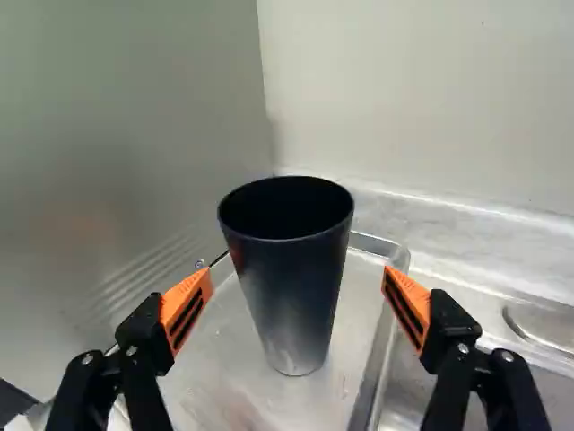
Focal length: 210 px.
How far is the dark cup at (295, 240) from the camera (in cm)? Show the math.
Real size ≈ 14.8 cm
Endpoints: (274, 177), (330, 340)
Size in pixels = √((330 - 274)² + (340 - 177)²) = 172 px
Distance = focal length · real size / size in pixels = 210 · 14.8 / 172 = 18.1 cm
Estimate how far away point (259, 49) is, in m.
0.27
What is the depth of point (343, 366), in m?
0.21
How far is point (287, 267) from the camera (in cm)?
11.6
